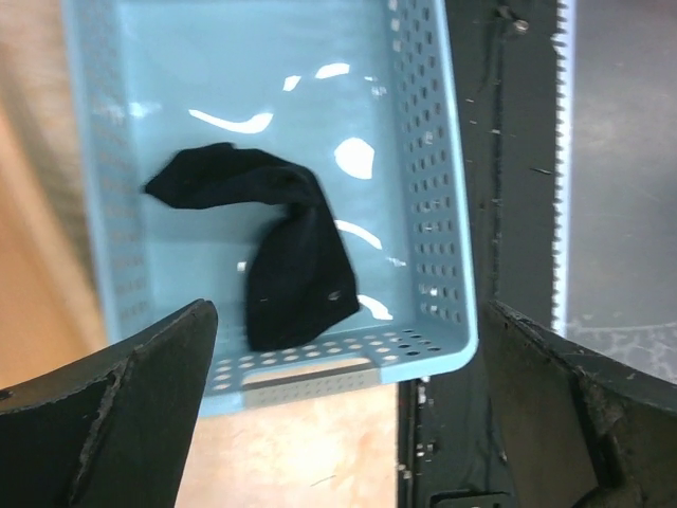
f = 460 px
### I want to know how far the loose black sock at (285, 249) is from the camera. Use meters.
0.315

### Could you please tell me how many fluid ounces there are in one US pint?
16 US fluid ounces

### Along the viewing direction, how far away is point (272, 431)? Use meters.
0.342

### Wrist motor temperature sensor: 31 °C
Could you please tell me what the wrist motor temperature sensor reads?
31 °C

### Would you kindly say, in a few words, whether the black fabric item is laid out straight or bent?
Bent in the middle

### Which one is more distant from the lens: point (249, 107) or the basket at (451, 212)?
point (249, 107)

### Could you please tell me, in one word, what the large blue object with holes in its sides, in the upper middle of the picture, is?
Basket

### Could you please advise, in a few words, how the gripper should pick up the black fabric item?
Pinch a raised fold gently

